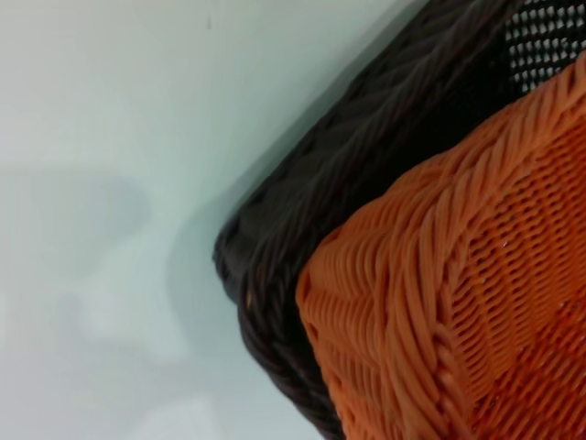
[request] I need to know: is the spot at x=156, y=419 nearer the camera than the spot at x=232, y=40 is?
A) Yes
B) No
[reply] B) No
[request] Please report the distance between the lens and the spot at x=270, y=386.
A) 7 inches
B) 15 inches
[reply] B) 15 inches
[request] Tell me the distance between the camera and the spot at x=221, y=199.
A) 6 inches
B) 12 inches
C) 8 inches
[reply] B) 12 inches
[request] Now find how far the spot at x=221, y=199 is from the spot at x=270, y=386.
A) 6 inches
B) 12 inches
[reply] A) 6 inches
